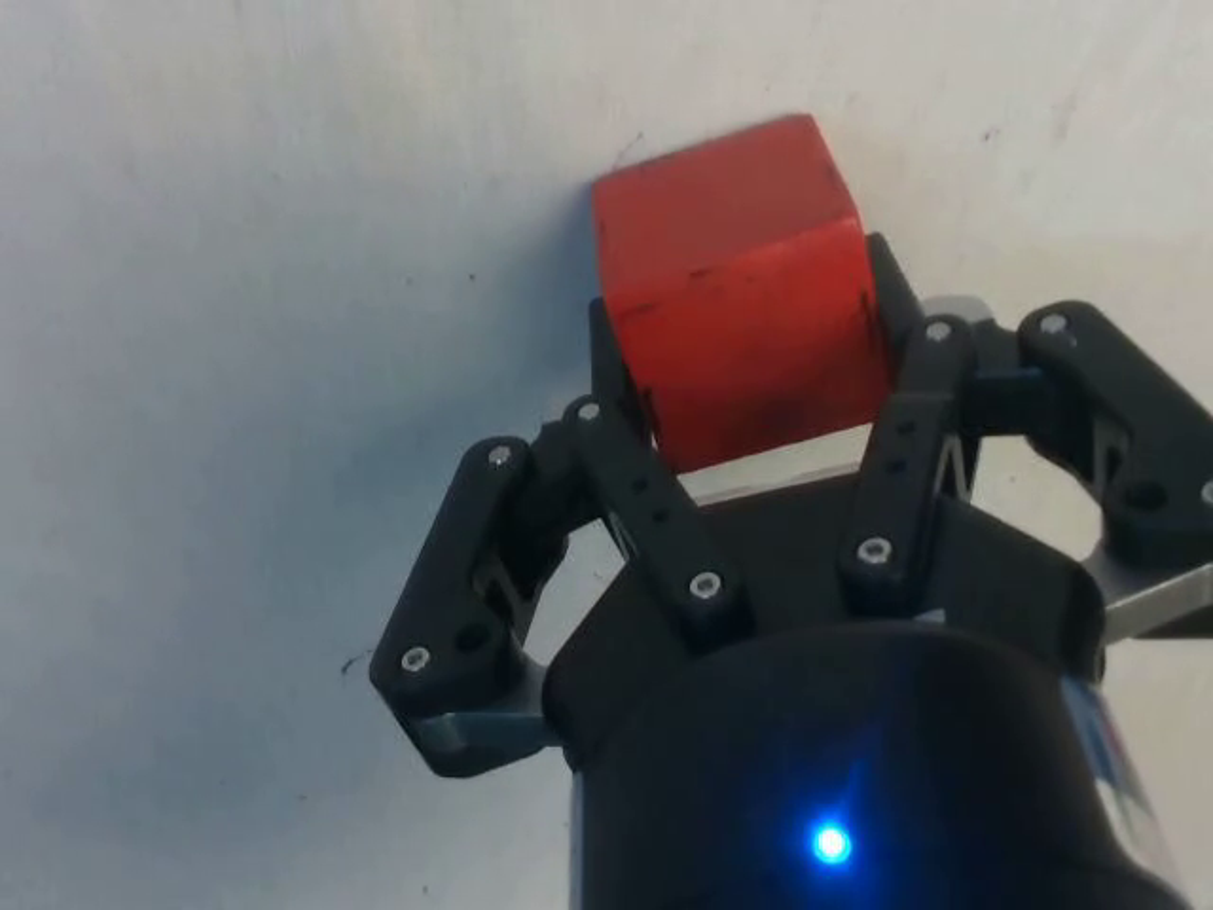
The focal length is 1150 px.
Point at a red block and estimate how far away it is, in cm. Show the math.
Location: (734, 273)
Edge pixels: (615, 330), (866, 258)
Size in the image = √((866 - 615)² + (330 - 258)²) = 261 px
Actual size ≈ 4.7 cm
Depth = focal length × actual size / size in the image = 1150 × 4.7 / 261 = 20.7 cm
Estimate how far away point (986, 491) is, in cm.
32.9
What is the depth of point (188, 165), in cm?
24.5
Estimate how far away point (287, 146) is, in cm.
24.4
